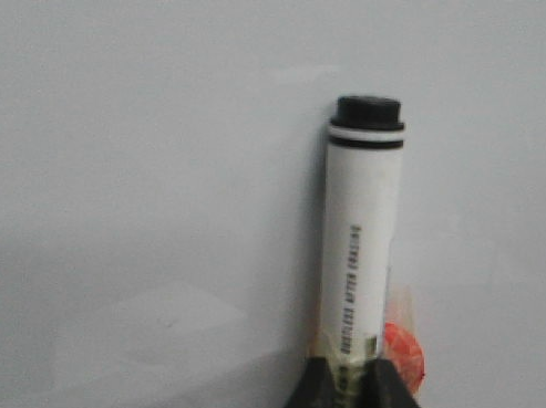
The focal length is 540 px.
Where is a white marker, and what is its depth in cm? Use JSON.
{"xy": [366, 132], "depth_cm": 9.3}
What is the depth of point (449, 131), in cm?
12.2
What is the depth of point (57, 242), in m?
0.10
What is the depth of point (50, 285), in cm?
10.1
